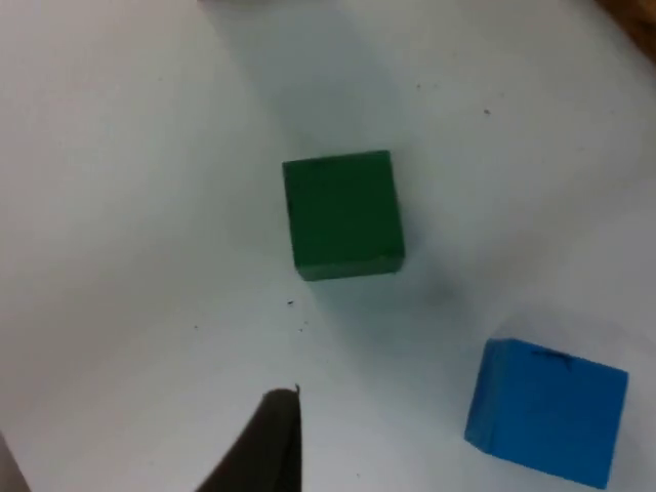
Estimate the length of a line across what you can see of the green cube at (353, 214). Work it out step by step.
True span: about 4.9 cm
Edges: (289, 222), (398, 210)
Span in the image = sqrt((398 - 289)^2 + (222 - 210)^2) = 110 px
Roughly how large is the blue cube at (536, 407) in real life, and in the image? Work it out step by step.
True span: about 6.4 cm
Edges: (474, 389), (617, 431)
Span in the image = sqrt((617 - 474)^2 + (431 - 389)^2) = 149 px
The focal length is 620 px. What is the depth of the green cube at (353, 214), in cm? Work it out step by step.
Distance from the camera = focal length * true span / span in the image = 620 * 4.9 / 110 = 27.6 cm
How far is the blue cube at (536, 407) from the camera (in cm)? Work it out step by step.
Distance from the camera = focal length * true span / span in the image = 620 * 6.4 / 149 = 26.6 cm
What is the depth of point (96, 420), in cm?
31.1
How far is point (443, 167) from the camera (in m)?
0.327
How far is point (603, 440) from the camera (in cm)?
25.3
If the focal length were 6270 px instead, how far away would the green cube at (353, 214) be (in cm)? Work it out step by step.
Distance from the camera = focal length * true span / span in the image = 6270 * 4.9 / 110 = 279.3 cm
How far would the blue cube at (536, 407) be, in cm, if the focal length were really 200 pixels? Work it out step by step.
Distance from the camera = focal length * true span / span in the image = 200 * 6.4 / 149 = 8.6 cm
